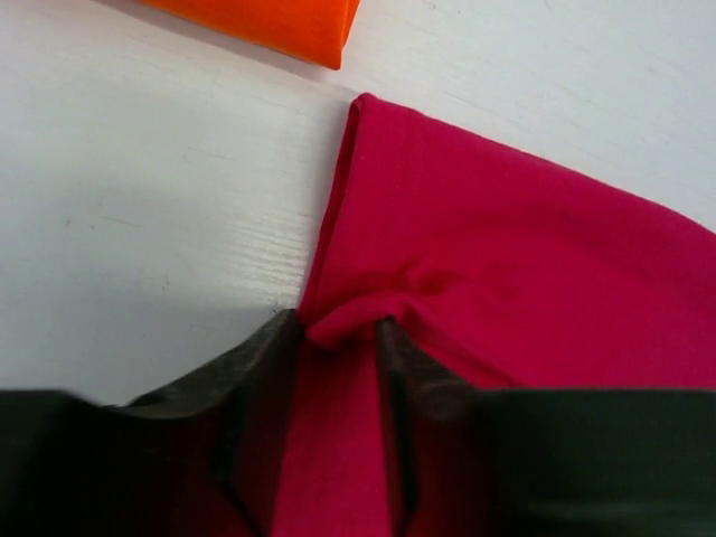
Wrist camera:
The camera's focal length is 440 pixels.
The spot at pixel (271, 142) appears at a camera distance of 14.9 centimeters.
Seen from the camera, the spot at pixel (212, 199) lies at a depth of 14.3 centimeters.
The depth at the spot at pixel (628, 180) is 20.0 centimeters.
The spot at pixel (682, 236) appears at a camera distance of 18.3 centimeters.
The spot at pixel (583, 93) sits 19.1 centimeters from the camera.
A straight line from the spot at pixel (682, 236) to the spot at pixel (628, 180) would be 3.4 centimeters long.
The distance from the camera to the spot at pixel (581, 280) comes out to 17.7 centimeters.
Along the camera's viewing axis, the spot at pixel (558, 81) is 18.7 centimeters out.
